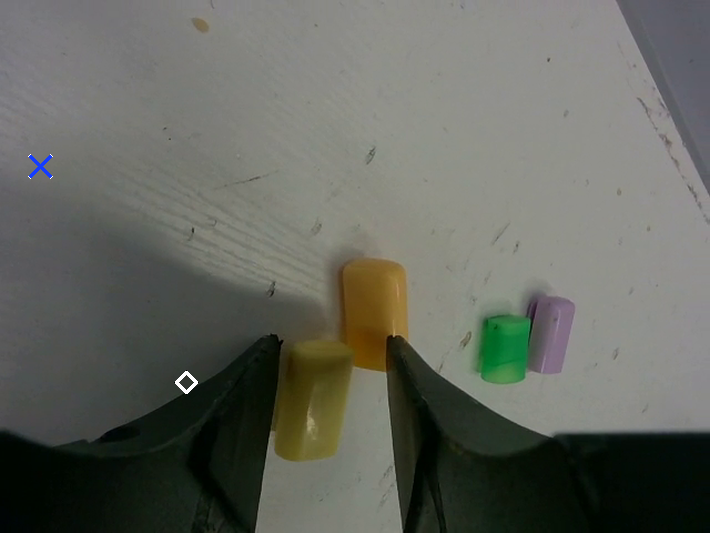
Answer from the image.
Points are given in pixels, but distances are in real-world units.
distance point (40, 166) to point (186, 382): 0.073 m.
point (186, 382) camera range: 0.136 m.
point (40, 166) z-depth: 0.107 m.
